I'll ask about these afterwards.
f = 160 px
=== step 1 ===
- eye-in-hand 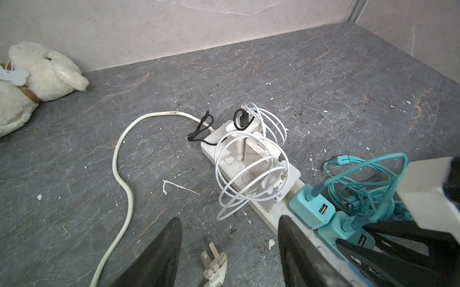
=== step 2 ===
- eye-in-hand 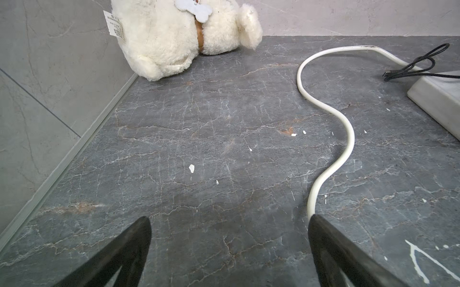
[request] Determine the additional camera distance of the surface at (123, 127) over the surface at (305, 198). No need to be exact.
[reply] approximately 7 cm
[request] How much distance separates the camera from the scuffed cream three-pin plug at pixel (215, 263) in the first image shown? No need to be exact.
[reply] approximately 20 cm
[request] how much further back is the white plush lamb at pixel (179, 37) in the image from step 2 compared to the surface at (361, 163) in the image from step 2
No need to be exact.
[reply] approximately 7 cm
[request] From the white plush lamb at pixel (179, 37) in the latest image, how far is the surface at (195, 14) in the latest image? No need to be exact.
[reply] approximately 4 cm
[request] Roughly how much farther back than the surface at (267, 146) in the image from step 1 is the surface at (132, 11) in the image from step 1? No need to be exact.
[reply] approximately 20 cm
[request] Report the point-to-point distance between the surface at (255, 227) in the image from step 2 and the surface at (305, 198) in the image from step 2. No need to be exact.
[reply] approximately 6 cm
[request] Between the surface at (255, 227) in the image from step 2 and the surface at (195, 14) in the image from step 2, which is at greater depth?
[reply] the surface at (195, 14) in the image from step 2
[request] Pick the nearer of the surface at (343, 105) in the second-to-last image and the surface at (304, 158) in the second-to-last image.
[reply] the surface at (304, 158) in the second-to-last image
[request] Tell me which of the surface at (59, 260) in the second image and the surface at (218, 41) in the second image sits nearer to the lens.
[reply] the surface at (59, 260) in the second image
